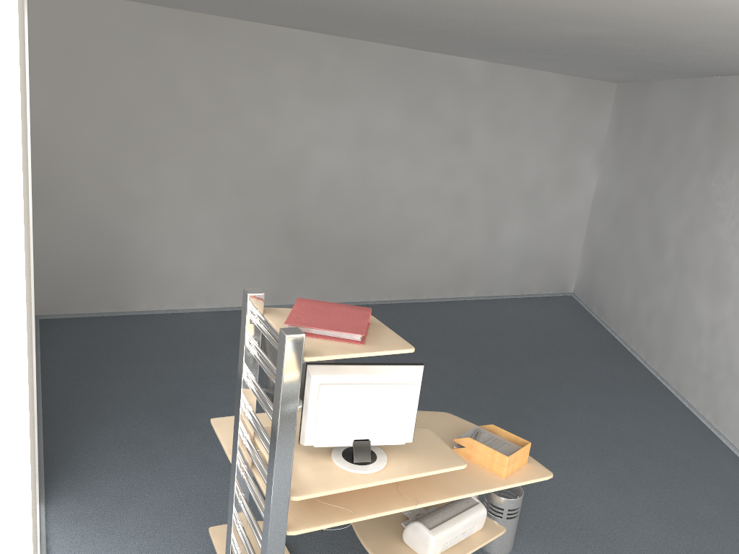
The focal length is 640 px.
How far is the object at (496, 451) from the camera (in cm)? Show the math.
Edge pixels: (462, 434), (525, 464)
Physical size ~ 34.8 cm
Apparent size = sqrt((525 - 462)**2 + (464 - 434)**2) = 70 px
Depth = focal length * physical size / apparent size = 640 * 34.8 / 70 = 318.2 cm
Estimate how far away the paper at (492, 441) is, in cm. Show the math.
Edge pixels: (466, 432), (517, 450)
Physical size ~ 27.5 cm
Apparent size = sqrt((517 - 466)**2 + (450 - 432)**2) = 54 px
Depth = focal length * physical size / apparent size = 640 * 27.5 / 54 = 325.9 cm
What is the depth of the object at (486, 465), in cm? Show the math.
Edge pixels: (454, 451), (528, 457)
Physical size ~ 37.4 cm
Apparent size = sqrt((528 - 454)**2 + (457 - 451)**2) = 74 px
Depth = focal length * physical size / apparent size = 640 * 37.4 / 74 = 323.5 cm
